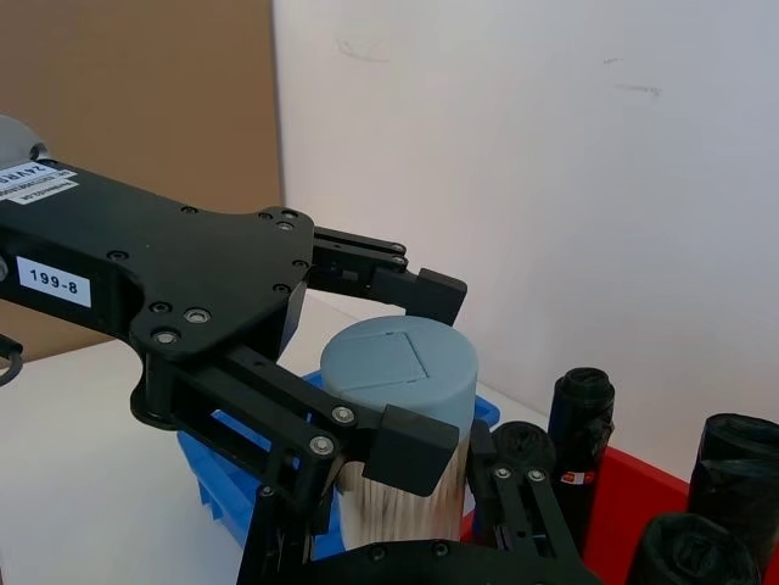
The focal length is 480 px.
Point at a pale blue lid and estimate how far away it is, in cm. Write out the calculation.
Position in the image: (415, 365)
Opposite edges: (330, 341), (475, 388)
Span in pixels = √((475 − 330)² + (388 − 341)²) = 152 px
True span ≈ 4.5 cm
Depth = focal length × true span ÷ span in pixels = 480 × 4.5 ÷ 152 = 14.2 cm
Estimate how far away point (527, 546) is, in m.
0.12
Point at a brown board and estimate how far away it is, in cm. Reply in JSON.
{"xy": [150, 94], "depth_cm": 66.8}
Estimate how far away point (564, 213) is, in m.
0.48
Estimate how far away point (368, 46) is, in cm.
62.1
